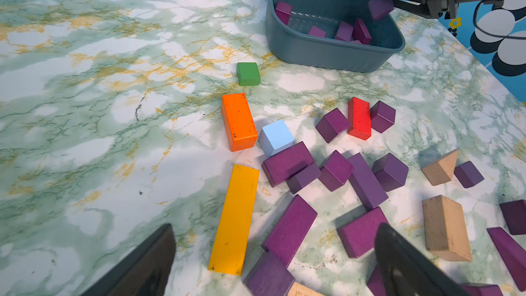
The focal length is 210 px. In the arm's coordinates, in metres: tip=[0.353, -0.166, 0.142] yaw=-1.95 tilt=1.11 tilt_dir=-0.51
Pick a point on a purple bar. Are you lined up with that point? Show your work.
Purple bar: at (290, 161)
Spot straight below the gripper: (238, 253)
Gap right in the picture ≈ 0.054 m
Gap up in the picture ≈ 0.088 m
Picture right, in the arm's axes = (cos(yaw), sin(yaw)) = (cos(-1.95), sin(-1.95)) = (-0.370, -0.929)
Picture up, in the arm's axes = (-sin(yaw), cos(yaw)) = (0.929, -0.370)
Move = gap right × picture right + gap up × picture up = 0.054 × (-0.370, -0.929) + 0.088 × (0.929, -0.370) = (0.062, -0.083) m
New position = tip + move = (0.353, -0.166) + (0.062, -0.083) = (0.415, -0.249) m
Distance to move = √(0.062² + (-0.083)²) = 0.104 m
Lined up (within 0.02 m)? 0.104 ≥ 0.02, so no
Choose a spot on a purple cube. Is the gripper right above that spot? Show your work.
Purple cube: at (286, 236)
Spot straight below the gripper: (238, 253)
Gap right in the picture ≈ 0.046 m
Gap up in the picture ≈ 0.014 m
Picture right, in the arm's axes = (cos(yaw), sin(yaw)) = (cos(-1.95), sin(-1.95)) = (-0.370, -0.929)
Picture up, in the arm's axes = (-sin(yaw), cos(yaw)) = (0.929, -0.370)
Move = gap right × picture right + gap up × picture up = 0.046 × (-0.370, -0.929) + 0.014 × (0.929, -0.370) = (-0.004, -0.048) m
New position = tip + move = (0.353, -0.166) + (-0.004, -0.048) = (0.349, -0.214) m
Distance to move = √((-0.004)² + (-0.048)²) = 0.048 m
Lined up (within 0.02 m)? 0.048 ≥ 0.02, so no
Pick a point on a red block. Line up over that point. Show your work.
Red block: at (360, 116)
Spot straight below the gripper: (238, 253)
Gap right in the picture ≈ 0.169 m
Gap up in the picture ≈ 0.167 m
Picture right, in the arm's axes = (cos(yaw), sin(yaw)) = (cos(-1.95), sin(-1.95)) = (-0.370, -0.929)
Picture up, in the arm's axes = (-sin(yaw), cos(yaw)) = (0.929, -0.370)
Move = gap right × picture right + gap up × picture up = 0.169 × (-0.370, -0.929) + 0.167 × (0.929, -0.370) = (0.093, -0.219) m
New position = tip + move = (0.353, -0.166) + (0.093, -0.219) = (0.446, -0.385) m
Distance to move = √(0.093² + (-0.219)²) = 0.238 m
Lined up before the move (within 0.02 m)? 0.238 ≥ 0.02, so no
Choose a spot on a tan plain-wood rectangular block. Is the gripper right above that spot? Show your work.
Tan plain-wood rectangular block: at (445, 230)
Spot straight below the gripper: (238, 253)
Gap right in the picture ≈ 0.233 m
Gap up in the picture ≈ 0.023 m
Picture right, in the arm's axes = (cos(yaw), sin(yaw)) = (cos(-1.95), sin(-1.95)) = (-0.370, -0.929)
Picture up, in the arm's axes = (-sin(yaw), cos(yaw)) = (0.929, -0.370)
Move = gap right × picture right + gap up × picture up = 0.233 × (-0.370, -0.929) + 0.023 × (0.929, -0.370) = (-0.065, -0.225) m
New position = tip + move = (0.353, -0.166) + (-0.065, -0.225) = (0.288, -0.391) m
Distance to move = √((-0.065)² + (-0.225)²) = 0.234 m
Lined up (within 0.02 m)? 0.234 ≥ 0.02, so no
